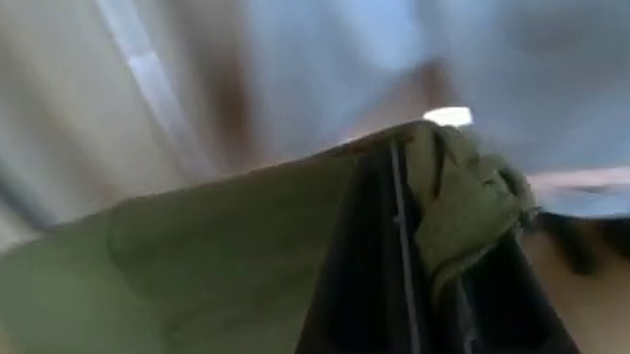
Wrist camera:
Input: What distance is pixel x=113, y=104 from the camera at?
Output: Roughly 891 mm from the viewpoint.
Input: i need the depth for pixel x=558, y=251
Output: 1123 mm from the camera.
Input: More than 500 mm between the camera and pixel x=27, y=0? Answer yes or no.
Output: Yes.
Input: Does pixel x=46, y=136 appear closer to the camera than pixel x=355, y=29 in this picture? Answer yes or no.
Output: No.
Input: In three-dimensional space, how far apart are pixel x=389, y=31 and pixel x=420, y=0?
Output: I get 73 mm.
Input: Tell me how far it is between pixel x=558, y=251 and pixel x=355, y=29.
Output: Roughly 607 mm.
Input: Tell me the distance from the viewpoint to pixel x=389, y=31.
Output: It's roughly 788 mm from the lens.
